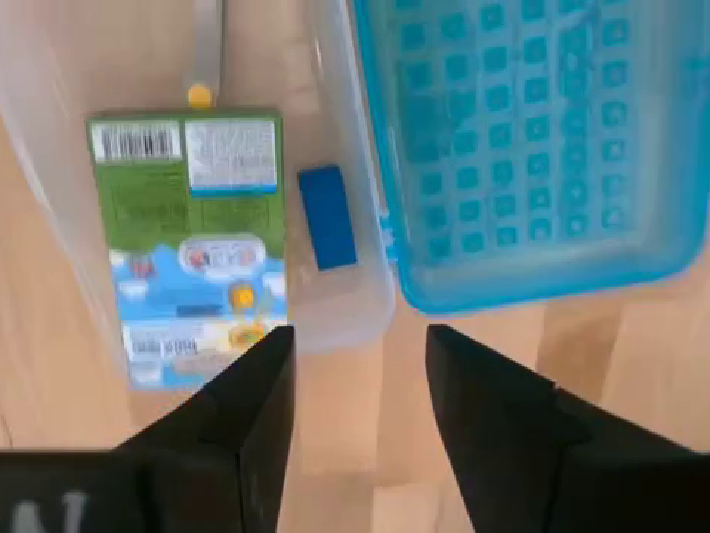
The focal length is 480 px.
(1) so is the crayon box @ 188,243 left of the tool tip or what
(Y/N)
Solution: Y
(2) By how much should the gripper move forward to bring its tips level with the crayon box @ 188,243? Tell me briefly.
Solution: To be level with the crayon box @ 188,243, the gripper must still advance 86 millimetres.
